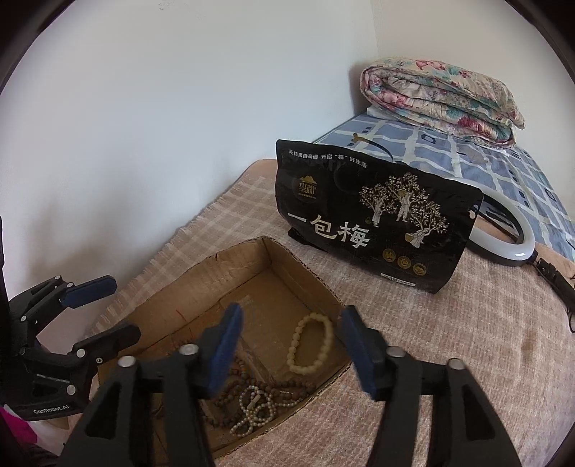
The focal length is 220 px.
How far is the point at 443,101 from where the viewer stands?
22.25 inches

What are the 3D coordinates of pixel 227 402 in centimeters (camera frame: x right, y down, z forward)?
(-6.2, 15.3, 17.7)

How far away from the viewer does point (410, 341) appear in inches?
7.82

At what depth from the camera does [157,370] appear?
6.3 centimetres

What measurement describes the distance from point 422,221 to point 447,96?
32.79 inches

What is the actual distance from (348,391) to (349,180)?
21.4cm

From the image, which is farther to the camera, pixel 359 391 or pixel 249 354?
pixel 249 354

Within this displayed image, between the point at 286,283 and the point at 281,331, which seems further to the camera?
the point at 286,283

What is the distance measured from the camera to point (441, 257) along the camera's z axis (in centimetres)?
18.8

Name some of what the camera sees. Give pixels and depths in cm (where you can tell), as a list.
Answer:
- white bead bracelet [311,344]
- black snack bag [374,230]: 23.4 cm
- blanket [479,323]

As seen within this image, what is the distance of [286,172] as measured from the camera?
0.26 meters

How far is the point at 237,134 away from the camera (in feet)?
1.39

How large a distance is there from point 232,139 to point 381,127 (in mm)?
594

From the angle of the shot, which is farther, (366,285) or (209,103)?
(209,103)

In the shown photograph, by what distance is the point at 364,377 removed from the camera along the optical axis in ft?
0.23

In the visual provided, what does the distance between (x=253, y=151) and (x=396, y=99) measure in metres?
0.67

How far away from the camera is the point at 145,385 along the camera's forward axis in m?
0.06

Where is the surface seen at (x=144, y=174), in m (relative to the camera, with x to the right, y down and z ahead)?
(-0.240, -0.125, 0.293)
